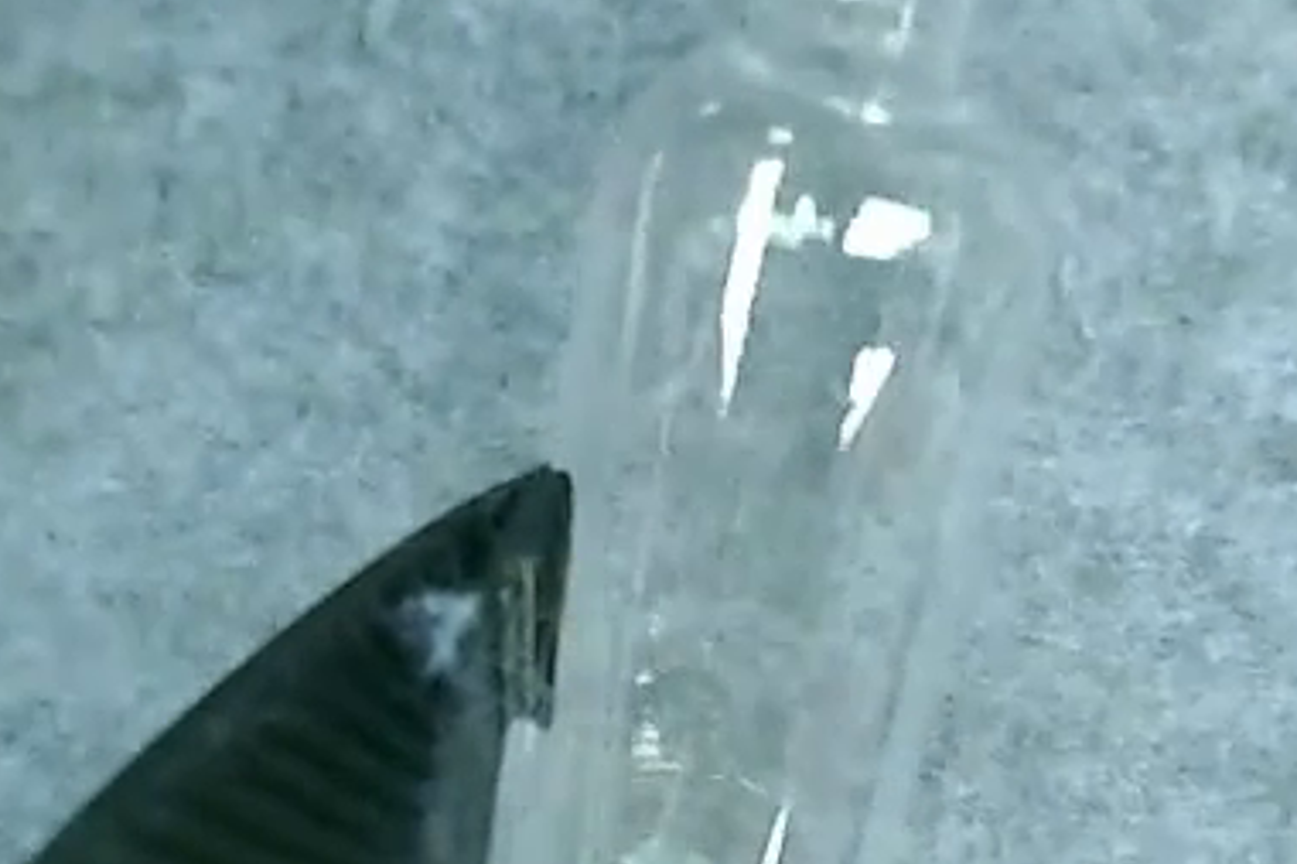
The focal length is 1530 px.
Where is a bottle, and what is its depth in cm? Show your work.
Pixel: (810, 264)
Endpoints: (559, 444), (964, 506)
Span in the image = √((964 − 559)² + (506 − 444)²) = 410 px
Real span ≈ 4.5 cm
Distance from the camera = focal length × real span / span in the image = 1530 × 4.5 / 410 = 16.8 cm
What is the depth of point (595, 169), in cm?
15.7
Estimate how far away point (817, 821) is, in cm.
18.8
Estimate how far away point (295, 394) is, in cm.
16.7
